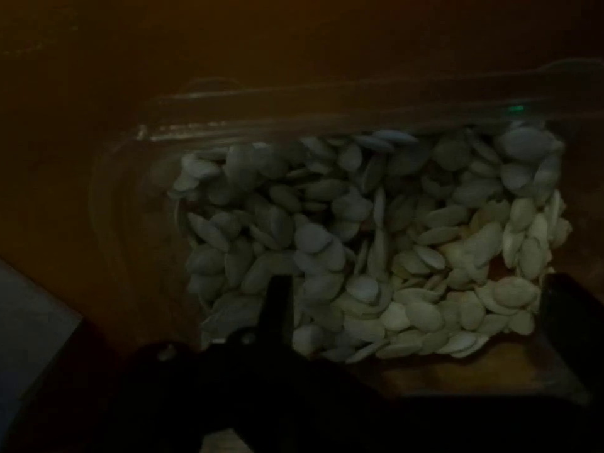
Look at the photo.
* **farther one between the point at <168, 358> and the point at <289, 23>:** The point at <289, 23>.
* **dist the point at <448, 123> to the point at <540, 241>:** 6.4 cm.
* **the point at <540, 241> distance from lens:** 18.2 cm.
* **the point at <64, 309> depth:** 23.7 cm.
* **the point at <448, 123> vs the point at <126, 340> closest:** The point at <448, 123>.
